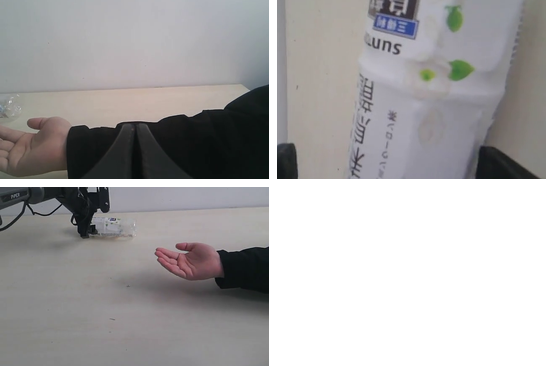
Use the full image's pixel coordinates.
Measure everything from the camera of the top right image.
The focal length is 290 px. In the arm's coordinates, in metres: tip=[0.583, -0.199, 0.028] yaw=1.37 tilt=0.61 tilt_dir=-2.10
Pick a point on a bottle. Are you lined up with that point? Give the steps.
Bottle: at (429, 114)
Spot straight below the gripper: (391, 165)
Gap right in the image ≈ 0.019 m
Gap up in the image ≈ 0.026 m
Image right, in the arm's axes = (cos(yaw), sin(yaw)) = (cos(1.37), sin(1.37)) = (0.199, 0.980)
Image up, in the arm's axes = (-sin(yaw), cos(yaw)) = (-0.980, 0.199)
Move = gap right · image right + gap up · image up = 0.019 · (0.199, 0.980) + 0.026 · (-0.980, 0.199) = (-0.022, 0.024) m
New position = tip + move = (0.583, -0.199) + (-0.022, 0.024) = (0.561, -0.175) m
Distance to move = √((-0.022)² + 0.024²) = 0.033 m
Lined up (within 0.02 m)? 0.033 ≥ 0.02, so no
